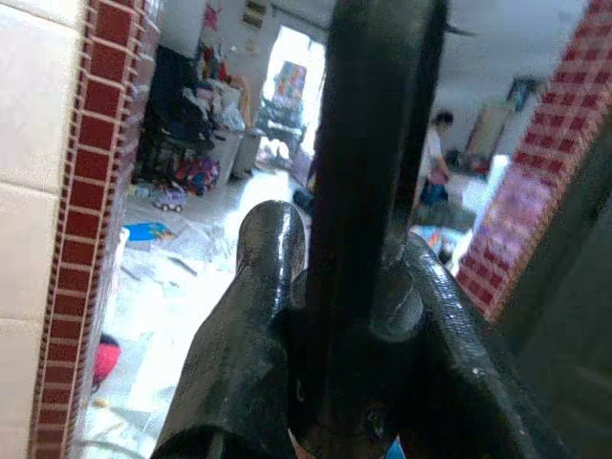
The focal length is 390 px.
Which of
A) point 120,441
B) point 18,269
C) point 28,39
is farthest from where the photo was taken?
point 120,441

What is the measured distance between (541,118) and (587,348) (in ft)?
1.772

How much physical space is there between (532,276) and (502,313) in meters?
0.109

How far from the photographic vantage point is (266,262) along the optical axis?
0.243 feet

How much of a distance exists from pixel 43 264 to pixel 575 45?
3.677 ft

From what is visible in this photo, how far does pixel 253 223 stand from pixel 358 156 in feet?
0.143

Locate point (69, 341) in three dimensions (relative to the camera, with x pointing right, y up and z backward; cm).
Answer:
(-41.1, -19.0, -66.6)

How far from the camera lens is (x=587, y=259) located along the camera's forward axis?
2.846 ft

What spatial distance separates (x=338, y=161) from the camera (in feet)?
0.192

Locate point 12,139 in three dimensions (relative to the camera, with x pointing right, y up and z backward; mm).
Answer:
(-397, 123, -519)

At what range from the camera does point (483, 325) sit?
62 mm

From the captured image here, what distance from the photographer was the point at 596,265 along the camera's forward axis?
2.825ft

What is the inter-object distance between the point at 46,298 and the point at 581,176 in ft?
3.422

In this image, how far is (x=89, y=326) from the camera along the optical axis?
2.165 feet

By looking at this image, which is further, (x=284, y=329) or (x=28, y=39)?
(x=28, y=39)

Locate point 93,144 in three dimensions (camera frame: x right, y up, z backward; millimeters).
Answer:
(-299, 119, -537)

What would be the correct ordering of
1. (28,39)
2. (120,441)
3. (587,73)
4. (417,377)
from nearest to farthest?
(417,377) → (28,39) → (587,73) → (120,441)

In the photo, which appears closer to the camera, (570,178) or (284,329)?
(284,329)

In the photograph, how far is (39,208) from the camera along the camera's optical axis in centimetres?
56.4

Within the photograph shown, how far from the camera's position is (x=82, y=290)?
63.0 centimetres

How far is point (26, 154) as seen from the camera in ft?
1.738

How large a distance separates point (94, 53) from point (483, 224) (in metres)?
0.915

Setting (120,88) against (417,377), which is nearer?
(417,377)
